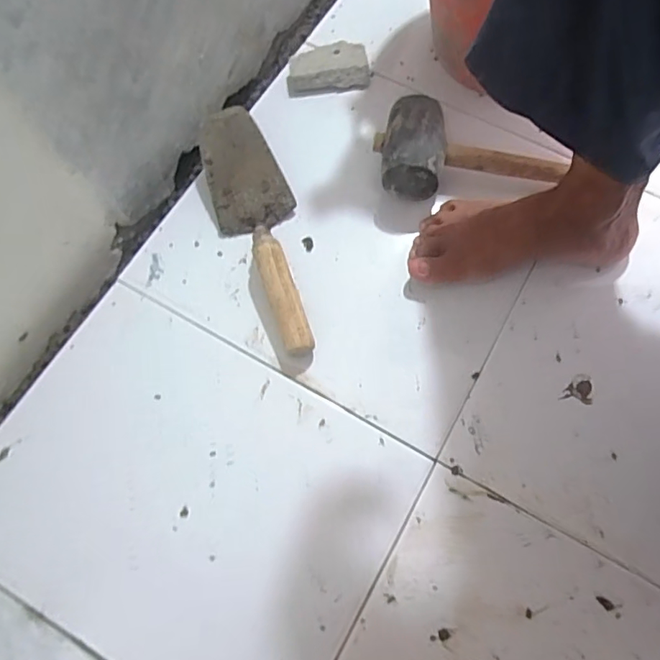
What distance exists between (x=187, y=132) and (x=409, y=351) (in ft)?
1.241

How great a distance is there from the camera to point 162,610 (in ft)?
1.609

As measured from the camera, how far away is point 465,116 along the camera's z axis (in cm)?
66.1

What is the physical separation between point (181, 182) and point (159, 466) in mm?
366

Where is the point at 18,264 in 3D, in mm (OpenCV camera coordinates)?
(-308, -65, 541)

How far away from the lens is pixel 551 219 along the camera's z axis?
1.659 ft

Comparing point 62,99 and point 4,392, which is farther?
point 4,392

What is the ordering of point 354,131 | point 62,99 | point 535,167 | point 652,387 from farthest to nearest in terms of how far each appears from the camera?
point 354,131, point 535,167, point 652,387, point 62,99

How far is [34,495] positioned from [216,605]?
207mm

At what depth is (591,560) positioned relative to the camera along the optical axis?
47.7cm

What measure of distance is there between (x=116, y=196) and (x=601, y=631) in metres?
0.653

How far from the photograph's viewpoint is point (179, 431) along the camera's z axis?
0.545 meters

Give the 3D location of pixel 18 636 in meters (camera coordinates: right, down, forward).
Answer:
(-0.255, 0.253, 0.454)

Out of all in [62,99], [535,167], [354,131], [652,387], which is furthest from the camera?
[354,131]

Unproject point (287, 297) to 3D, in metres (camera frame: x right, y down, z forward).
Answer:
(-0.042, -0.034, 0.543)

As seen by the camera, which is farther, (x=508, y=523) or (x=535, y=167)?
(x=535, y=167)

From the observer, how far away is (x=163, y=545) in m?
0.511

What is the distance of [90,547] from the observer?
512 millimetres

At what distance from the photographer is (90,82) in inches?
19.22

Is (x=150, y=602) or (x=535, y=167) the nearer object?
(x=150, y=602)

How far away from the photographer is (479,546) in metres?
0.490

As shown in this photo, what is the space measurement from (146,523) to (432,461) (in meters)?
0.283

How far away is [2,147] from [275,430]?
351 mm
